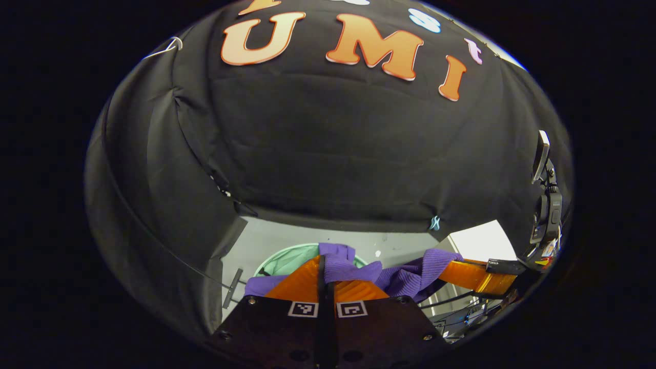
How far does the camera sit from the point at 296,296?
8.0cm

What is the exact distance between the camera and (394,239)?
110.5 cm

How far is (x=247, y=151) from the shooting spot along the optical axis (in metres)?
0.706

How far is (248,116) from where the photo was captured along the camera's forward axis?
1.879 feet

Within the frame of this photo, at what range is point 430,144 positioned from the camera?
0.699m

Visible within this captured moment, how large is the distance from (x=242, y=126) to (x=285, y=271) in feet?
2.244

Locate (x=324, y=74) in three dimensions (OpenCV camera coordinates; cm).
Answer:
(-1.0, -46.2, 46.3)

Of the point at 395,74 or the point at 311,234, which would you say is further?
the point at 311,234

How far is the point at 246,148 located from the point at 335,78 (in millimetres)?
528

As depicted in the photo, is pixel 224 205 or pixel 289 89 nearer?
pixel 289 89

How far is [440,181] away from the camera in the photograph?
2.796 ft

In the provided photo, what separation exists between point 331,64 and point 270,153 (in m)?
0.519

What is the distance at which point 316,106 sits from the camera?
1.853 feet

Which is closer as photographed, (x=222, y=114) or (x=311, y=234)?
(x=222, y=114)

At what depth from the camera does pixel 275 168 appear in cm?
78.6

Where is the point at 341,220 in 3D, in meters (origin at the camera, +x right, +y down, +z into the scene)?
(0.093, 0.260, 1.098)

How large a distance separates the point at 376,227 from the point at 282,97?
110.6cm

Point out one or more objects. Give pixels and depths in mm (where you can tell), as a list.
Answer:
- grey floor (389, 243): 1074 mm
- purple knitted garment (405, 279)
- green mesh laundry hamper (284, 258)
